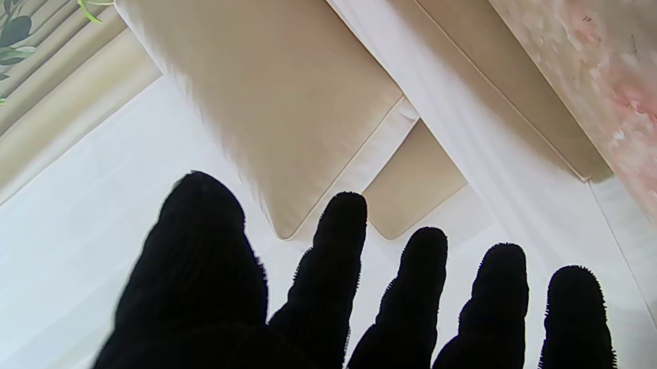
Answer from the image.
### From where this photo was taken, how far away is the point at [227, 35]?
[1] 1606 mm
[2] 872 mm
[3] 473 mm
3

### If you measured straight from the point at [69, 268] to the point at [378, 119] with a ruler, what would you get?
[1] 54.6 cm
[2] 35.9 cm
1

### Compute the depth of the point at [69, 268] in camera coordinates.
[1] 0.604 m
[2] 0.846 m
1

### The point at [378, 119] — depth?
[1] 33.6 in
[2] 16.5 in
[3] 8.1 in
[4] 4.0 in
2

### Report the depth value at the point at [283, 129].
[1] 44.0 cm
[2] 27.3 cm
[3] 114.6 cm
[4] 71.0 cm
1

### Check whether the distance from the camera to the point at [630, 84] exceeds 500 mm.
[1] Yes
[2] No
2

